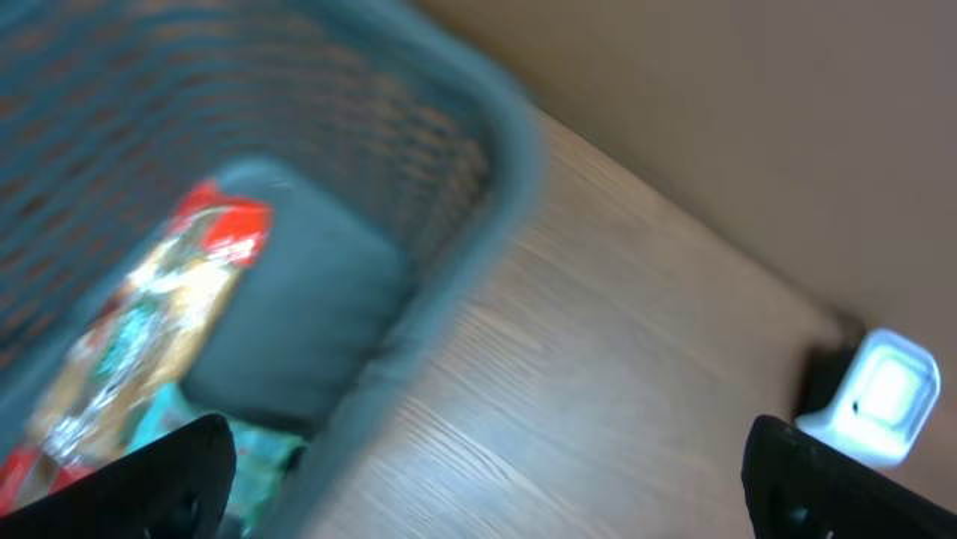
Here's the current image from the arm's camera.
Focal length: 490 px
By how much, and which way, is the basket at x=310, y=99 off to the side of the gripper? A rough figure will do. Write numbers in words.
Left by five inches.

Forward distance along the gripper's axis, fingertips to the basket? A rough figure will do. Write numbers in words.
Twelve inches.

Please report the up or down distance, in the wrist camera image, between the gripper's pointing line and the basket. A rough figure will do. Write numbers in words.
Up by one inch.

